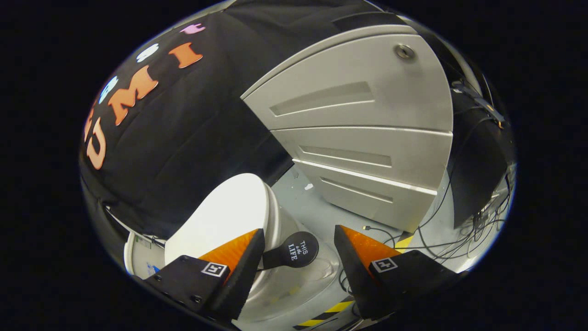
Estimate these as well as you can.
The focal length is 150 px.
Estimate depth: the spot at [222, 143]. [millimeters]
1032 millimeters.
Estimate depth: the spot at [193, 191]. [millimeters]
1024 millimeters.
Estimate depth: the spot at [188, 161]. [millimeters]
896 millimeters.
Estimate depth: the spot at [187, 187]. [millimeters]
971 millimeters.
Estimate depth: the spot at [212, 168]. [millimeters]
1073 millimeters.
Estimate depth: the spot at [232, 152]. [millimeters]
1123 millimeters.
